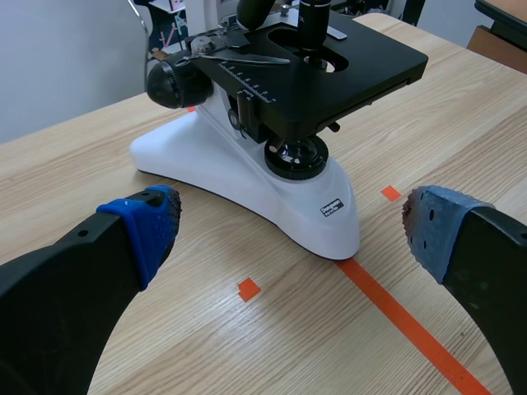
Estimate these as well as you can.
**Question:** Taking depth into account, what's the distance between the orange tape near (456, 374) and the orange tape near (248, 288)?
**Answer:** Around 199 millimetres

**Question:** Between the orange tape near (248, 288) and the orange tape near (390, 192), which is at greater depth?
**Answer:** The orange tape near (390, 192)

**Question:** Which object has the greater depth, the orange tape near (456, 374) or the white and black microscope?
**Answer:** The orange tape

